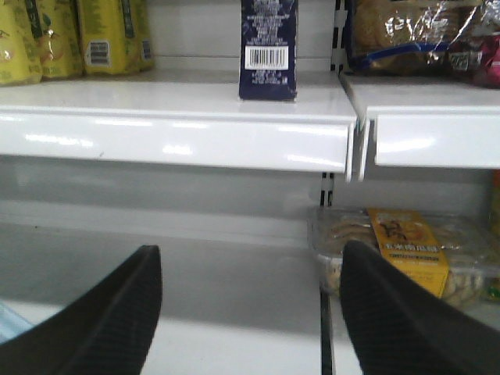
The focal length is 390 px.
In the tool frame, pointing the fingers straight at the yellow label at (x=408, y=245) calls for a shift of 8.0 inches to the right and 7.3 inches down.
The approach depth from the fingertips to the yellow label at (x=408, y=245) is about 12.3 inches.
